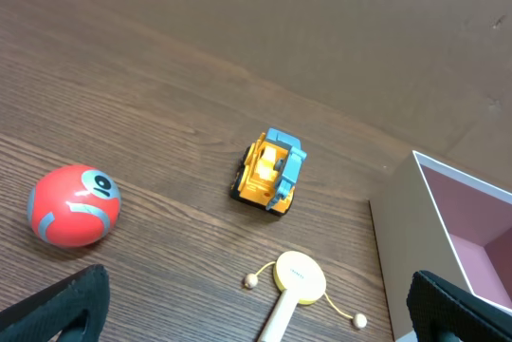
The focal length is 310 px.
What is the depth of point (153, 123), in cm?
37.2
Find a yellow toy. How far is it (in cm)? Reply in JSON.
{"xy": [263, 186], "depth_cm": 29.5}
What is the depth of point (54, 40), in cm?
42.3
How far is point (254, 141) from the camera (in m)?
0.427
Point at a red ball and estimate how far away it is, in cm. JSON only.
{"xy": [75, 195], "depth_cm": 20.1}
